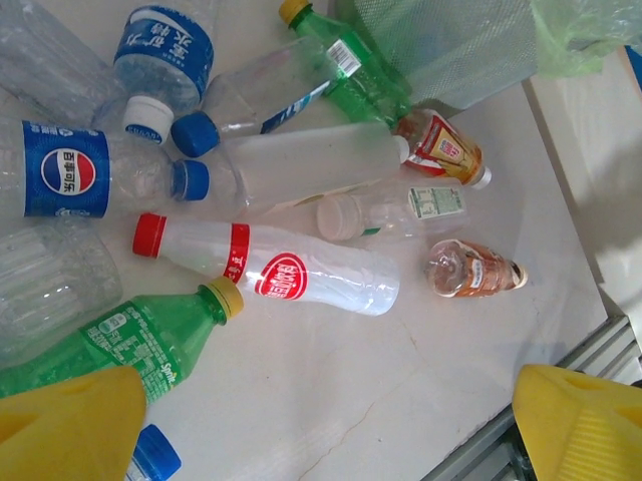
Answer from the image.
If someone pokes the right side of the yellow cap at [224, 290] from the camera's perspective, does it slide farther or closer with respect to the Pepsi bottle at [58, 170]?
closer
If the Pepsi bottle at [58, 170] and the yellow cap at [224, 290] swapped places, would the Pepsi bottle at [58, 170] end up farther left in the picture?
no
Flicking between left and right images of a stereo camera here, which would appear to jump more: the crushed green bottle at [364, 92] or the yellow cap at [224, 290]?
the yellow cap
If a reach ended at the red-capped white bottle at [275, 263] instead of the red cap at [150, 227], which way must the arm go to fix it, left or right?
left
Cropping away the half of the image with the red cap at [150, 227], which half would be kept, left or right?
right
If you set aside whichever of the crushed green bottle at [364, 92] and the yellow cap at [224, 290] is farther from the camera, is the crushed green bottle at [364, 92] what remains?
no
